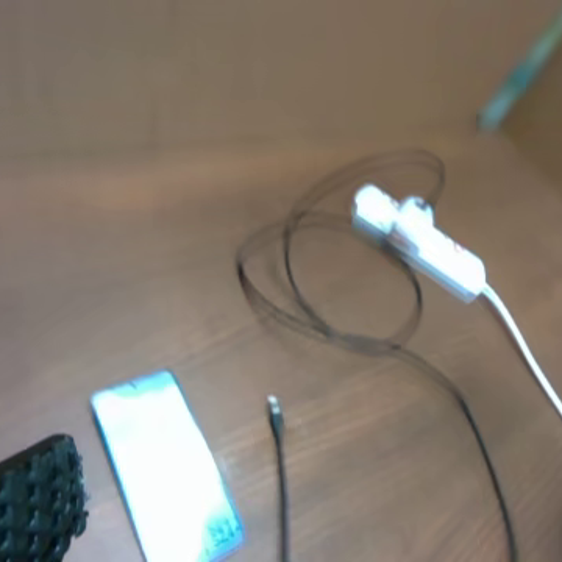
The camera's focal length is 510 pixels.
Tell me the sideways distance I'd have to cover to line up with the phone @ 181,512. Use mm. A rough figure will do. 118 millimetres left
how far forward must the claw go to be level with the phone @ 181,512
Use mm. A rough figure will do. 215 millimetres
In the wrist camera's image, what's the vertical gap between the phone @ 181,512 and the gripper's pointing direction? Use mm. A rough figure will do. 277 millimetres down
